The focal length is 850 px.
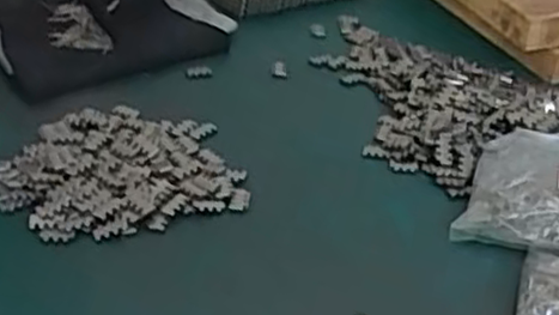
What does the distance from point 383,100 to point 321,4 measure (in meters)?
0.194

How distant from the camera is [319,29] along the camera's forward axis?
809 millimetres

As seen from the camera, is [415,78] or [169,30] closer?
[415,78]

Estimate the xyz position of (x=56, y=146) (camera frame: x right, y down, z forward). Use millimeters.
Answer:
(-155, -8, 601)

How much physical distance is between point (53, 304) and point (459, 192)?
0.272 m

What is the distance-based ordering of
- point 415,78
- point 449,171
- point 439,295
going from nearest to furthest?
point 439,295
point 449,171
point 415,78

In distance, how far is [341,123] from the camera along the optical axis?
2.212 ft

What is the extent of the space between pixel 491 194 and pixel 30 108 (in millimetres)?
361

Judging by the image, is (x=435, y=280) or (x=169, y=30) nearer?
(x=435, y=280)

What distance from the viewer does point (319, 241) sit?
555 millimetres

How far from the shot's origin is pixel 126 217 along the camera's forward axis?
1.769 feet

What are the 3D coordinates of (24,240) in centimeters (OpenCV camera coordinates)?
(-15.6, 5.0, 53.2)

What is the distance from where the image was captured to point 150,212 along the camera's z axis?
54.3 centimetres

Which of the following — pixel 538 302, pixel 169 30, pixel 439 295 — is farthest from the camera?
pixel 169 30

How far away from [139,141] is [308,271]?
168mm

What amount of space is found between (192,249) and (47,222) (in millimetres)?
91

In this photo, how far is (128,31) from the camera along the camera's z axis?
2.484ft

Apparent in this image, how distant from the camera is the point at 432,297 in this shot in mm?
504

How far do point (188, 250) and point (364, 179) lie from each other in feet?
0.476

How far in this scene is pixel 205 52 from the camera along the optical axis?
75.9 cm

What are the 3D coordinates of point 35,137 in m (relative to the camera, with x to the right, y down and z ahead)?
(-0.177, -0.015, 0.625)

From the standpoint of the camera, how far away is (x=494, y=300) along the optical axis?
0.494 metres

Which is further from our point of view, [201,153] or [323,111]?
[323,111]
